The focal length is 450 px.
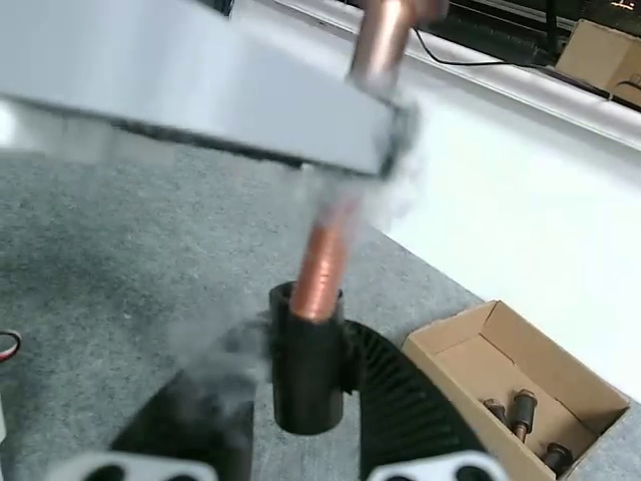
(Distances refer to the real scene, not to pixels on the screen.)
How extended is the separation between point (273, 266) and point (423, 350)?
0.205m

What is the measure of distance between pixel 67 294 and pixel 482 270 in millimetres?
463

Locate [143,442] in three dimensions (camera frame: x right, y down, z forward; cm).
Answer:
(-3.3, 3.5, 7.9)

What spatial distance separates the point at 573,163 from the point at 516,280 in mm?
152

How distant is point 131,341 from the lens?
374mm

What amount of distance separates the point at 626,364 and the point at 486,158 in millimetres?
278

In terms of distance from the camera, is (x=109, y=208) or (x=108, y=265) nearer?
(x=108, y=265)

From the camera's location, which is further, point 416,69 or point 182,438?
point 416,69

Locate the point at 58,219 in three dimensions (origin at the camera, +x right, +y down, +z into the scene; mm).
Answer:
(-290, -22, 479)

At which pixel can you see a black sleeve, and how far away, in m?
(307, 356), 0.104 m

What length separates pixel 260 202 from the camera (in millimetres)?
633

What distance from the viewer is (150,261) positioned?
465 millimetres

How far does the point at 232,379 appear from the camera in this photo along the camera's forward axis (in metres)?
0.097

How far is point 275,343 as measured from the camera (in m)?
0.107

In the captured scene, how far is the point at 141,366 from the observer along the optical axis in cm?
35.6

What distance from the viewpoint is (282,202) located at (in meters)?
0.652

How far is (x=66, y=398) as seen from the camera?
0.318 meters

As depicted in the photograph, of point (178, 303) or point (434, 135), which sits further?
point (434, 135)
